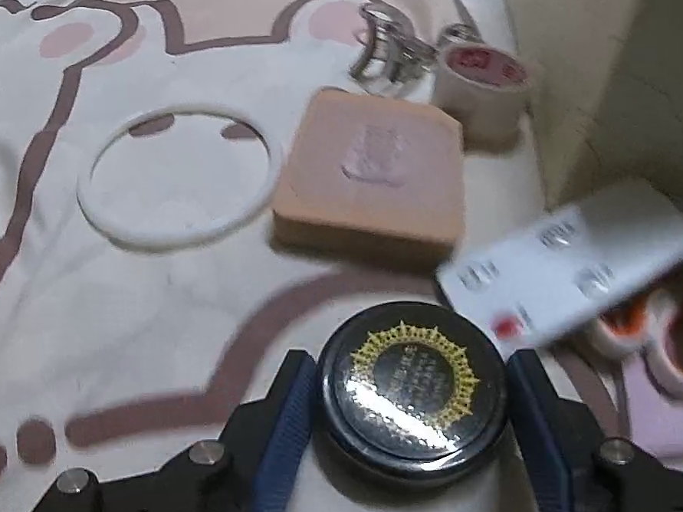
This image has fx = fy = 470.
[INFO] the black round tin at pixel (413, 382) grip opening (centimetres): 4.3
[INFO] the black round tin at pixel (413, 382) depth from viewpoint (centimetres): 10.7
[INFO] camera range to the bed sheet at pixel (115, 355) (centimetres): 11.2
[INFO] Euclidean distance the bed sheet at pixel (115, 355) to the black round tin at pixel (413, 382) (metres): 0.084
